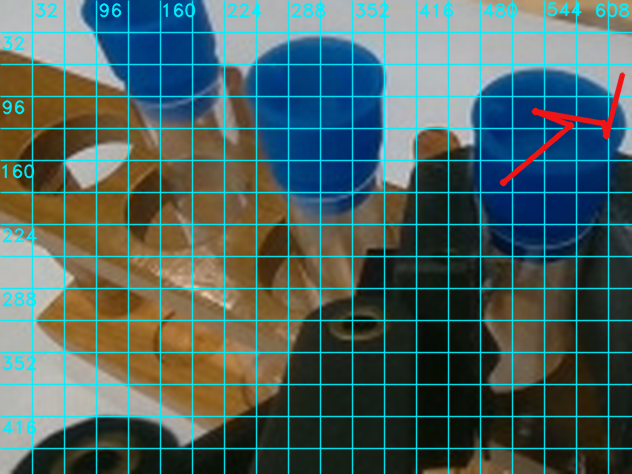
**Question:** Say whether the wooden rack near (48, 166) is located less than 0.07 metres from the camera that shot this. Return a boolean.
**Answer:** False

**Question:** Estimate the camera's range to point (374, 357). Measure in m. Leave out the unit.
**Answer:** 0.064

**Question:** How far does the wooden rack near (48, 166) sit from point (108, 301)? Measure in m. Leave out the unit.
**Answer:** 0.058

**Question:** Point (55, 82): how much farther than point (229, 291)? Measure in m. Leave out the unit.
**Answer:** 0.045

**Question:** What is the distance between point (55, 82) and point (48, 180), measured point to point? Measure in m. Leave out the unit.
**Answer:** 0.022

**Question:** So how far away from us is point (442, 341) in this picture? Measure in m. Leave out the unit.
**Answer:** 0.072

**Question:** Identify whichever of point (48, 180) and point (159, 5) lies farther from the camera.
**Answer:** point (48, 180)

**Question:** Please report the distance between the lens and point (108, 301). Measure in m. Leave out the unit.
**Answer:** 0.210

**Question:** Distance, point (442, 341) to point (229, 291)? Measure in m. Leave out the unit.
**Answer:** 0.057

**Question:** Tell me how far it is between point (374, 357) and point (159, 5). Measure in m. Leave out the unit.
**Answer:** 0.068

